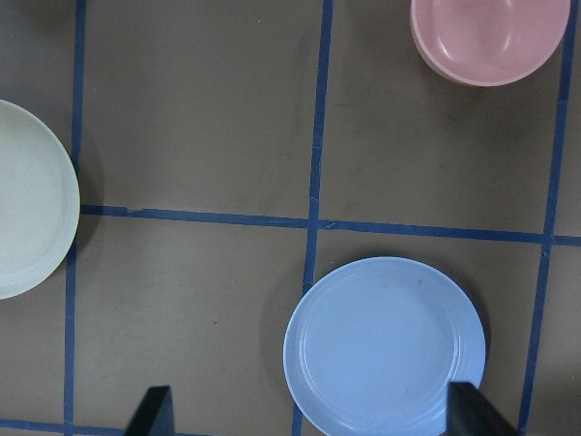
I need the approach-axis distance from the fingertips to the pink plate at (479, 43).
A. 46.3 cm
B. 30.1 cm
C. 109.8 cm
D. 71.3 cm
B.
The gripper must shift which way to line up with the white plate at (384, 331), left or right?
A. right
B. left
A.
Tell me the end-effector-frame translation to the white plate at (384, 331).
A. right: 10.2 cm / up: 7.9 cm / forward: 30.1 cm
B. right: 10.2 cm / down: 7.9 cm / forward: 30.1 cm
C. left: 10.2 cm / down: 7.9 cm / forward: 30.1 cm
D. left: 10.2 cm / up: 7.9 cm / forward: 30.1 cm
B.
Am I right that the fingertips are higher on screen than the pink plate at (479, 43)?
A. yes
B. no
B.
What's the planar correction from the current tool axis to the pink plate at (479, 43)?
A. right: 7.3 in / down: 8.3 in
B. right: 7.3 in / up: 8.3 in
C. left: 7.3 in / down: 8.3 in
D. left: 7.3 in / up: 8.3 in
B.
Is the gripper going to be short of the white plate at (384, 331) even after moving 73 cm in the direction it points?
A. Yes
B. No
B.
